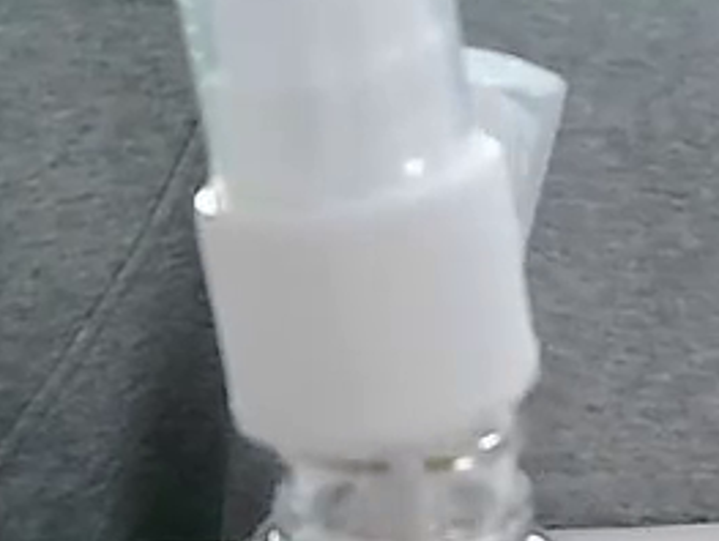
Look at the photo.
Let me know the depth of the point at (589,127). -> 34.6 centimeters
depth from camera for the point at (20,64) -> 35.6 centimeters
Depth estimate for the point at (397,159), please. -> 8.7 centimeters
How much distance separates the camera from the point at (638,28)? -> 34.4 centimeters
Say how far the point at (397,159) is from the point at (485,15). -> 26.1 centimeters
How far is the point at (36,446) away from the point at (638,28)? -> 21.8 centimeters
